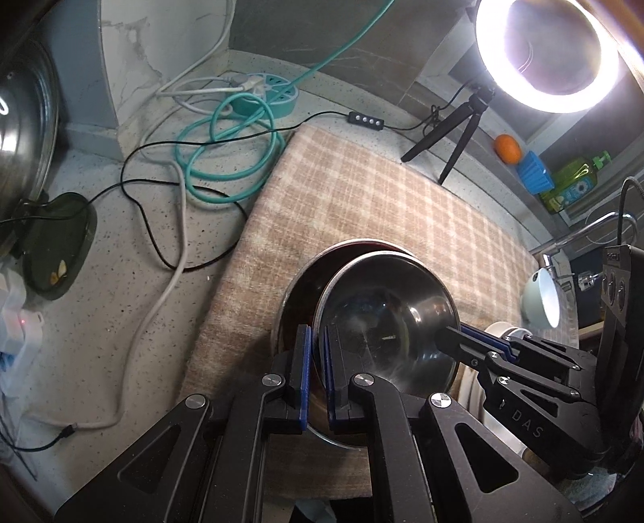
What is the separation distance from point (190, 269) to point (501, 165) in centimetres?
61.1

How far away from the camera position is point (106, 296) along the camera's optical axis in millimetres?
181

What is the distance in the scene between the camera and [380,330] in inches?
6.54

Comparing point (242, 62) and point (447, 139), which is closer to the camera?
point (242, 62)

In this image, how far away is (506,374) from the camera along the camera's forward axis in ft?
0.309

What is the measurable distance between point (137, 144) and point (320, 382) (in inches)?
13.84

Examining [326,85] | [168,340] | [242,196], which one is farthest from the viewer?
[326,85]

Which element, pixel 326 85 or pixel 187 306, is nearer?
pixel 187 306

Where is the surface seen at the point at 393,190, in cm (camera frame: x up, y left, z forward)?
(10.1, -10.0, 30.5)

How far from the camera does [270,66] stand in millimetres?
347

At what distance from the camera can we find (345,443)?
116mm

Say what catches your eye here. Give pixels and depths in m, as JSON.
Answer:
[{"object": "table", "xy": [133, 282], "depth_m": 0.197}]

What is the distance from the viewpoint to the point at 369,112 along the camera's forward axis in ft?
1.316

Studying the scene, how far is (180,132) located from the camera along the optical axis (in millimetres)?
273

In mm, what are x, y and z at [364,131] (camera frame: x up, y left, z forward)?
(241, -84, 389)

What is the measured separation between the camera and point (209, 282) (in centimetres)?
22.4

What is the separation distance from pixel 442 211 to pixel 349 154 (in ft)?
0.528

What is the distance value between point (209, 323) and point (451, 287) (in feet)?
0.887
